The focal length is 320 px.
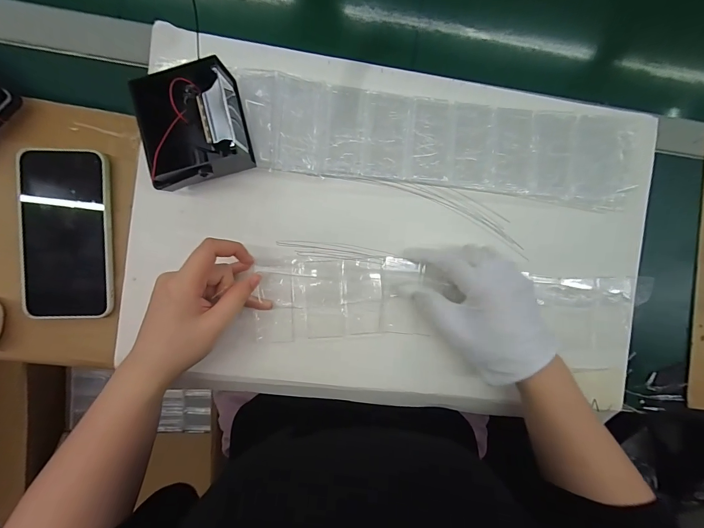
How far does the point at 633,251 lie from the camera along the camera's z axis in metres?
0.38

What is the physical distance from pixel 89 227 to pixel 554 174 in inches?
18.74

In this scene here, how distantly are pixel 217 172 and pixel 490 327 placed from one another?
0.933 feet

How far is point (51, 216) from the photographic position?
0.30 metres

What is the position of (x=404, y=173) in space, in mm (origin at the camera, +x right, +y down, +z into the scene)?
(54, -94, 334)

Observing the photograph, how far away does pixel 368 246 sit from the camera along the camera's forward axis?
350 millimetres

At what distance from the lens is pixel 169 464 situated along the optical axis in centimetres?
74.8

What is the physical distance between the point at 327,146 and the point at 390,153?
2.56 inches

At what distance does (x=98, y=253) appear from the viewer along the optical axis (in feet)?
0.99

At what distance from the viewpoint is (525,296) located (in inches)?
12.19

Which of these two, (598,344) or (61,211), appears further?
(598,344)

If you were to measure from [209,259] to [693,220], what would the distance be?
1.794ft

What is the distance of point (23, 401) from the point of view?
2.185 ft

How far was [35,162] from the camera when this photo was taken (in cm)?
29.7

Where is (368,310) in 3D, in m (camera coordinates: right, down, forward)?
(0.018, 0.049, 0.342)

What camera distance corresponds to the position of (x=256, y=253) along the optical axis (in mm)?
327

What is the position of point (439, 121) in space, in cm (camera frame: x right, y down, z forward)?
(9.2, -14.9, 33.7)

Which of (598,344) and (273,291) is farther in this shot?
(598,344)

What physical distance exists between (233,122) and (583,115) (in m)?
0.37

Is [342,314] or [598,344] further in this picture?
[598,344]

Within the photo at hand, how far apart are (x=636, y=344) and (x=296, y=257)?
1.337 ft
